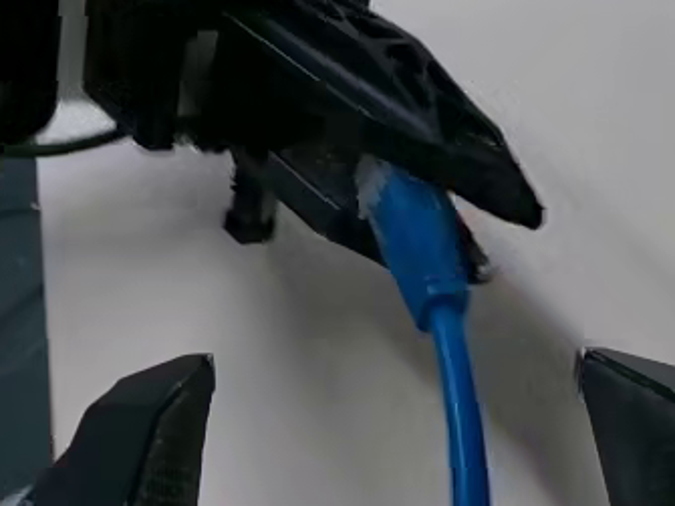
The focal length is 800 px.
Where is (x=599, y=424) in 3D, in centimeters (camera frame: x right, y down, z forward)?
(3.2, 2.1, 9.7)

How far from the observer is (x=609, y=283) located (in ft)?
0.733

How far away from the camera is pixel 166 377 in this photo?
0.306ft

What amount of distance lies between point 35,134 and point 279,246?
0.404 feet

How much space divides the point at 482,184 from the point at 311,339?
117 millimetres

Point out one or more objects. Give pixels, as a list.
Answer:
- cord (458,426)

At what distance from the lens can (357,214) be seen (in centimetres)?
17.2

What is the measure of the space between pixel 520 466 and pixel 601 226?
8.2 cm

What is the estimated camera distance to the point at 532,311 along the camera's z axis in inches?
8.84

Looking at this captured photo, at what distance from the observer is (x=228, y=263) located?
272mm

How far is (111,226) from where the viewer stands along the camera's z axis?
0.994 ft

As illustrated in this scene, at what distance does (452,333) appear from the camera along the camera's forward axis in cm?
11.7

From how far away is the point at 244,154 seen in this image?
0.182 m

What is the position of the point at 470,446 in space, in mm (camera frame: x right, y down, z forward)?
(18, 26, 105)

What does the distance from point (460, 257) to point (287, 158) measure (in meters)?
0.064

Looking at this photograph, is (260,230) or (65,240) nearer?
(260,230)

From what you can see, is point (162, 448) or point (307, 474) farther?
point (307, 474)

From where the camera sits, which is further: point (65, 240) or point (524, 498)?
point (65, 240)
